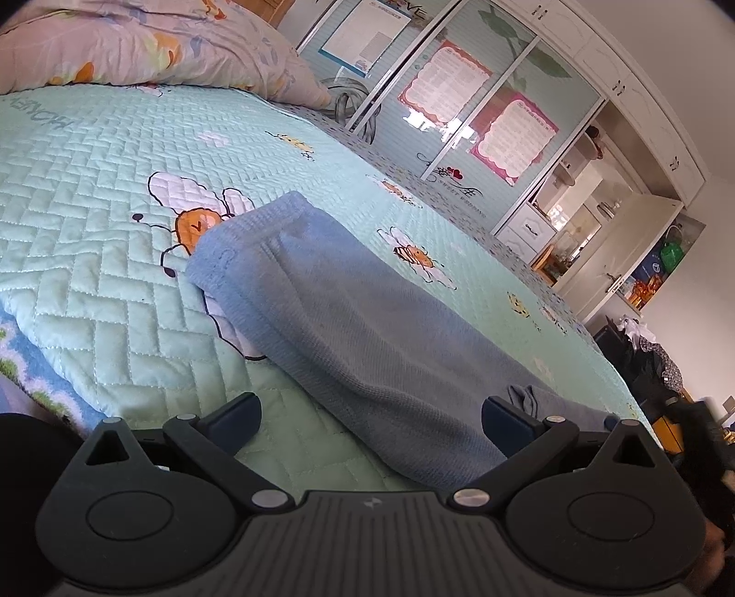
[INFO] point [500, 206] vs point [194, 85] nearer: point [194, 85]
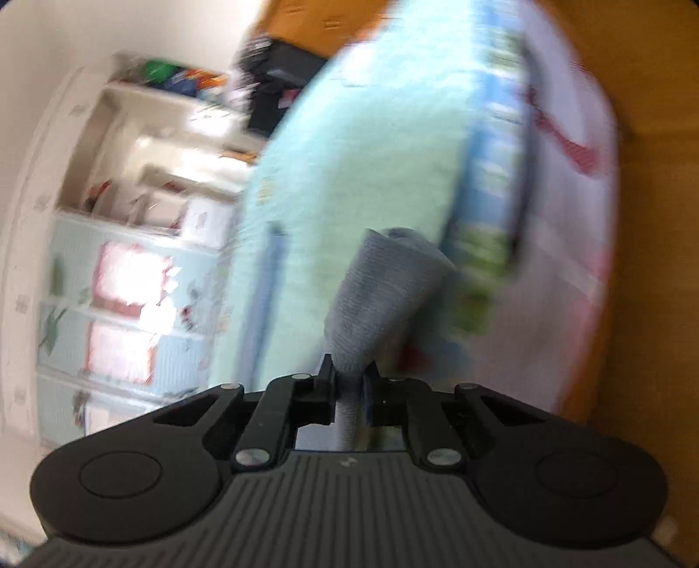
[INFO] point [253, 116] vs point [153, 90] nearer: point [253, 116]
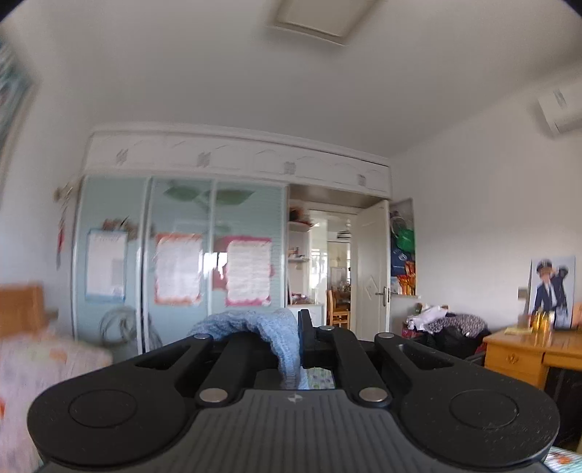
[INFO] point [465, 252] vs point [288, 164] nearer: point [465, 252]
